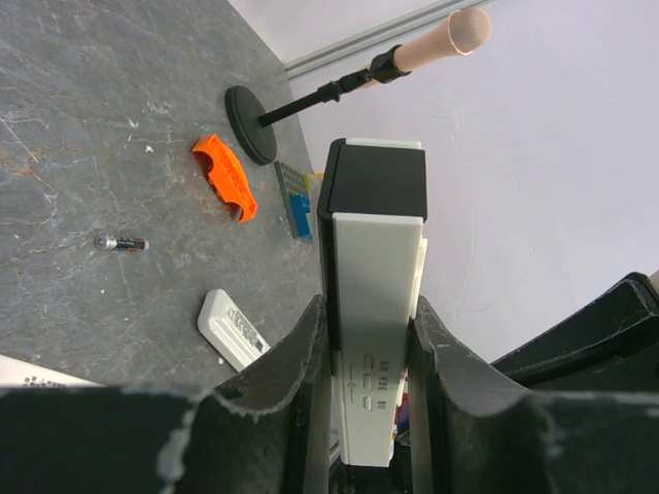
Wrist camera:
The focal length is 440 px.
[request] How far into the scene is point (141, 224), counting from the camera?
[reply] about 14.9 inches
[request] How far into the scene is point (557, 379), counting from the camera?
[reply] about 7.3 inches
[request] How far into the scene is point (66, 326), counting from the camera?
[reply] about 11.3 inches
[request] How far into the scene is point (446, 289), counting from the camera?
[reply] about 33.8 inches
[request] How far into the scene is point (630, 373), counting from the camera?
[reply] about 6.5 inches
